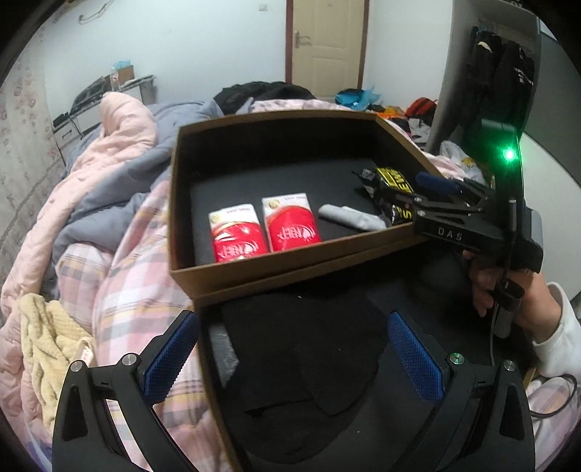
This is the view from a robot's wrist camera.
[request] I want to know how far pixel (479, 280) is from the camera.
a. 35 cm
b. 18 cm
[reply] b
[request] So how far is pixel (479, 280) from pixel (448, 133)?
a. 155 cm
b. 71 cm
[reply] a
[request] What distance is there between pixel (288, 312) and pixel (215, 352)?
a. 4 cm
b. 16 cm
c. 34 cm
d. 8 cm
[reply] d
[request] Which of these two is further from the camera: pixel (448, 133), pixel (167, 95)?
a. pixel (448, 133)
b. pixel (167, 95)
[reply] b
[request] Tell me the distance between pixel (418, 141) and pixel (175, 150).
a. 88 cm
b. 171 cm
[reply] b
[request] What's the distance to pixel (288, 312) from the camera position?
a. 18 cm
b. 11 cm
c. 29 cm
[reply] a
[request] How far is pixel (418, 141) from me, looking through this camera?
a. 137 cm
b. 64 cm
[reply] a
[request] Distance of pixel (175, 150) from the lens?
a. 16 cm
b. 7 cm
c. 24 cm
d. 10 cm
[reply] c
